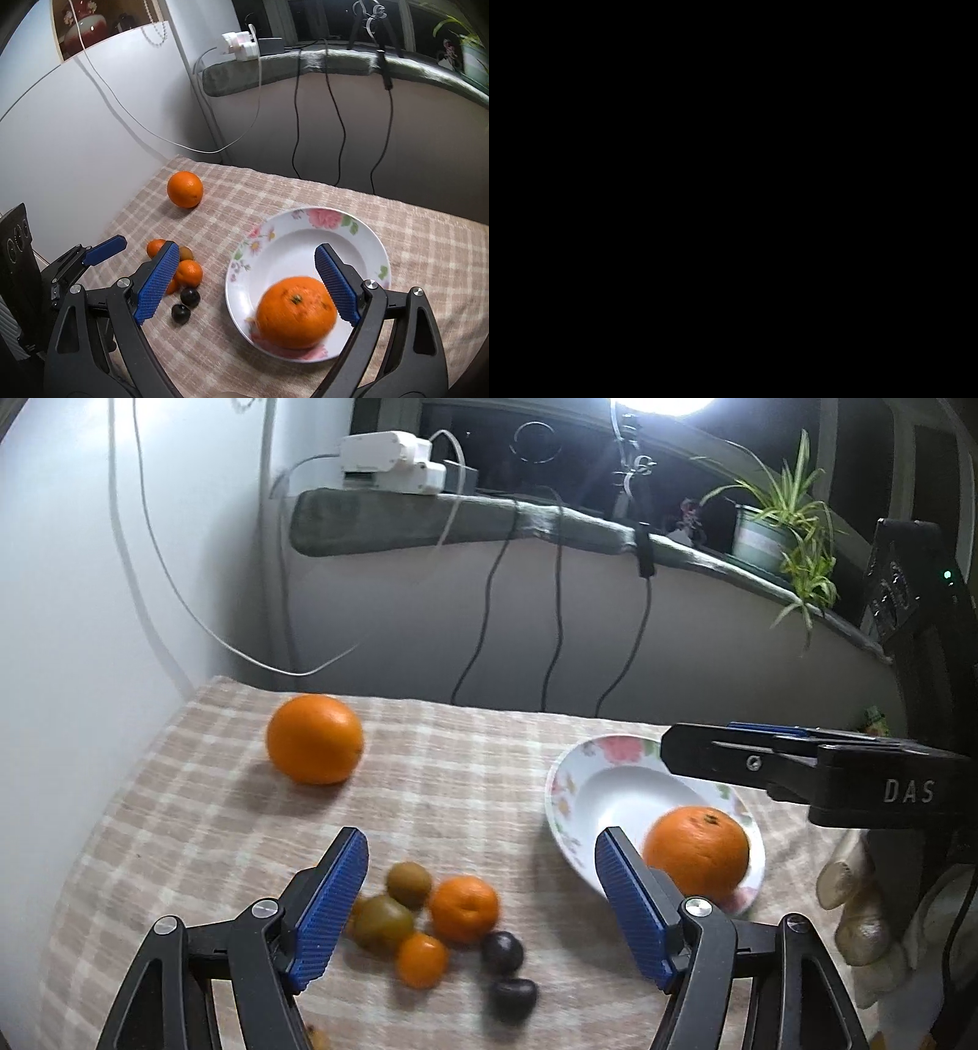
Question: Let me know the depth of the flowered white plate seen at (305, 244). Use cm.
Answer: 21.9 centimeters

Question: From where this photo was taken, how far away is the surface at (238, 291)? Use cm.
Answer: 18.4 centimeters

Question: How far into the scene is the surface at (215, 36), counting from the camera? Use cm.
Answer: 46.4 centimeters

